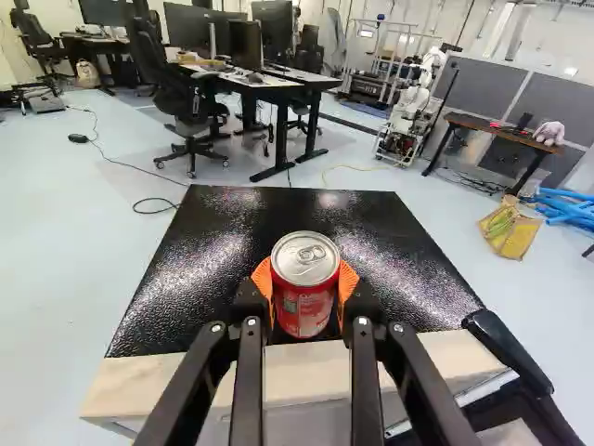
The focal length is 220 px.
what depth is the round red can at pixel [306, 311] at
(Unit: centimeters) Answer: The camera is 19.2 centimeters from the round red can at pixel [306, 311].
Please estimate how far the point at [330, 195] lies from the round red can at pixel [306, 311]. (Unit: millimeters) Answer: 349 millimeters
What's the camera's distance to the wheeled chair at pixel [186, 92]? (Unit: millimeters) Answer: It's roughly 1565 millimeters from the lens.
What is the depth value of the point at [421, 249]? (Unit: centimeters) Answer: The camera is 39.8 centimeters from the point at [421, 249].
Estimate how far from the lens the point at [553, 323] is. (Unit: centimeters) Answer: Depth: 127.9 centimeters.
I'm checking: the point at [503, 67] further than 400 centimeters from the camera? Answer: No
